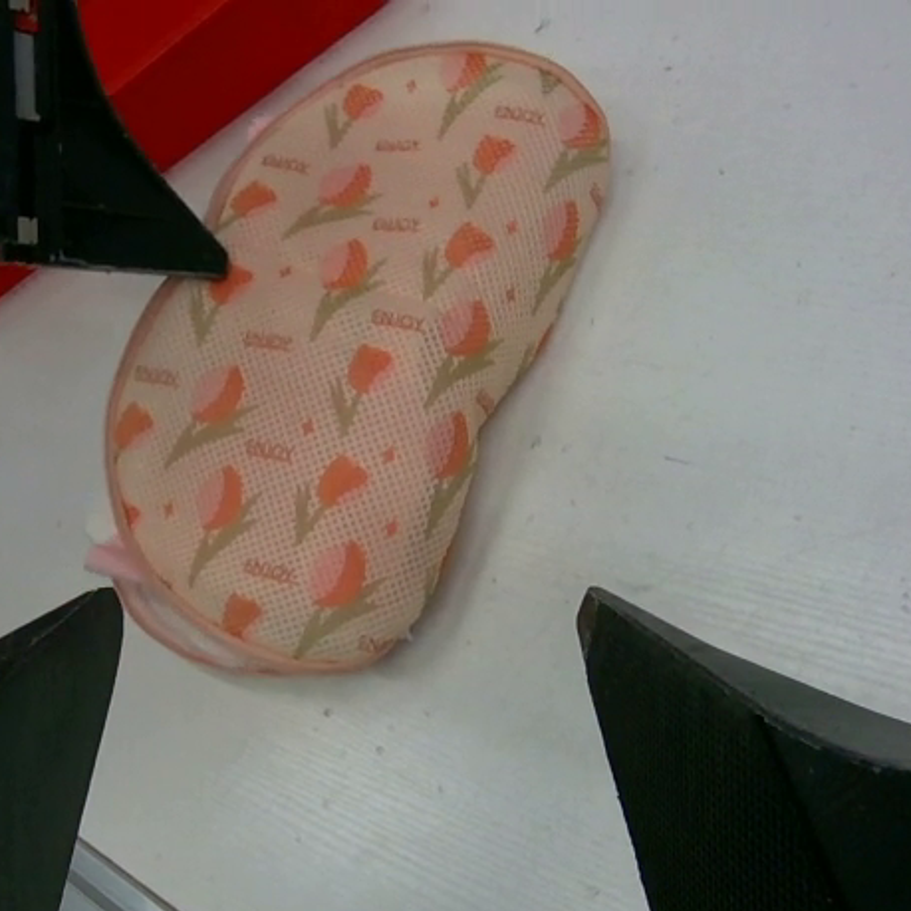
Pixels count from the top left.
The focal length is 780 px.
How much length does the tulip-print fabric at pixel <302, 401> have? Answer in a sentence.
Measured along its longest side, the tulip-print fabric at pixel <302, 401> is about 32.6 cm.

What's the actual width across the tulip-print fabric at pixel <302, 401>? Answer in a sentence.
The tulip-print fabric at pixel <302, 401> measures 15.3 cm across.

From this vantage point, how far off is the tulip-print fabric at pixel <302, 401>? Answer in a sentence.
Looking through the camera, the tulip-print fabric at pixel <302, 401> is about 34.7 cm away.

